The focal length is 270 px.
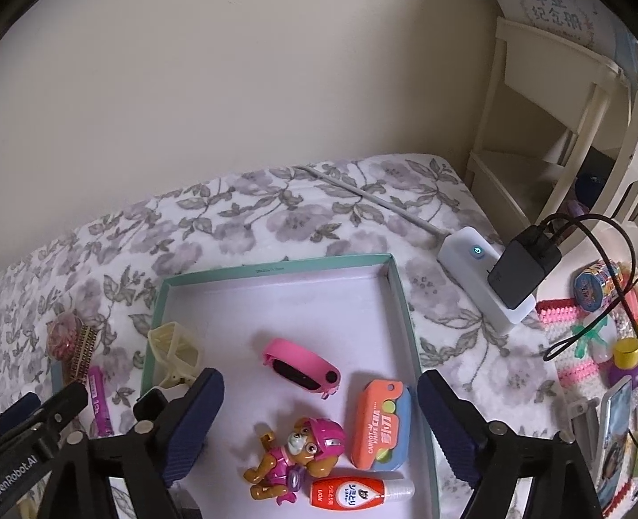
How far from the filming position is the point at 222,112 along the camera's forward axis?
0.340m

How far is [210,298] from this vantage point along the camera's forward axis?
26.2cm

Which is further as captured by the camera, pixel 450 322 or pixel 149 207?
pixel 149 207

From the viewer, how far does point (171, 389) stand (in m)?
0.167

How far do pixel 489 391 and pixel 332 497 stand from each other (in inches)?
6.36

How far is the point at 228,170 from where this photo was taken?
0.407 metres

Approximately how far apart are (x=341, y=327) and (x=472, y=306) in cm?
13.7

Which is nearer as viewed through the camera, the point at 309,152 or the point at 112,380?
the point at 112,380

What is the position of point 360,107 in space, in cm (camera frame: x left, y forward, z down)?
(-6.3, 36.7, -23.4)

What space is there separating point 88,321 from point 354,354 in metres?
0.336

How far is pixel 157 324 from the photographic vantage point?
0.224 metres

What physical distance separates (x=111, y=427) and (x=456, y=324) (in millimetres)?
366

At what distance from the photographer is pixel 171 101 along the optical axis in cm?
30.7

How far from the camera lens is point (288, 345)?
18.0 cm

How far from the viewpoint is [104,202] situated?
384 millimetres

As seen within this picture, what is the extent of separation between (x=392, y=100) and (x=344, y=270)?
11.49 inches

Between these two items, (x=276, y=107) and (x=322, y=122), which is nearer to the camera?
(x=276, y=107)

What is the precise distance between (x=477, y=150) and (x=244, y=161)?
40.5 centimetres

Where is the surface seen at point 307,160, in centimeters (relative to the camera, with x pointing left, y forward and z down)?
(1.8, 41.8, -16.0)

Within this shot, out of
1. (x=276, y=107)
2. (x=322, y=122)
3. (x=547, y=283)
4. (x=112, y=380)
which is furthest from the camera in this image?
(x=322, y=122)

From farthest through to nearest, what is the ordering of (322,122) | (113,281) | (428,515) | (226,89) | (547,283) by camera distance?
(322,122) > (226,89) > (113,281) > (547,283) > (428,515)

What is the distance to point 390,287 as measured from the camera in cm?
25.5

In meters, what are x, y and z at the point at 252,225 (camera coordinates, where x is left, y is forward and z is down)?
(0.080, 0.325, -0.042)
